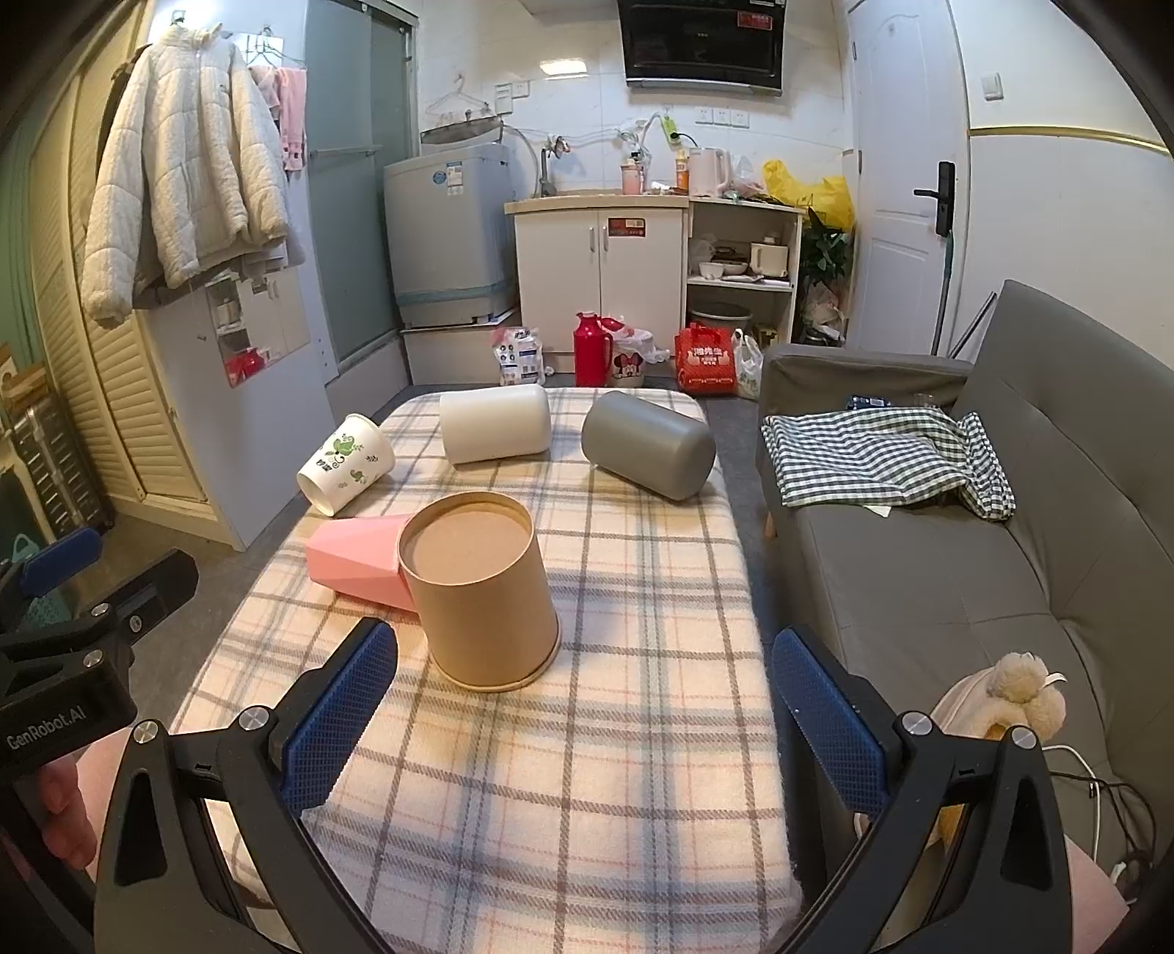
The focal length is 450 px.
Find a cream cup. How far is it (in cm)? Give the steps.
Pixel: (496, 424)
Opposite edges: (439, 430), (550, 417)
Span in the image = sqrt((550 - 439)**2 + (430 - 417)**2) = 112 px
Physical span ~ 10.5 cm
Distance from the camera = focal length * physical span / span in the image = 450 * 10.5 / 112 = 42.2 cm
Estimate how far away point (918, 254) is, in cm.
108.4
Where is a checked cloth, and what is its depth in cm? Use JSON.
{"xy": [888, 456], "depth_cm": 72.2}
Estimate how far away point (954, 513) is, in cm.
64.3
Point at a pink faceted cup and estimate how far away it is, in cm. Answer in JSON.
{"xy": [353, 562], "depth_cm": 26.8}
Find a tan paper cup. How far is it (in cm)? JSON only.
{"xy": [481, 591], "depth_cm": 20.5}
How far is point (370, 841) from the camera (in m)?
0.162
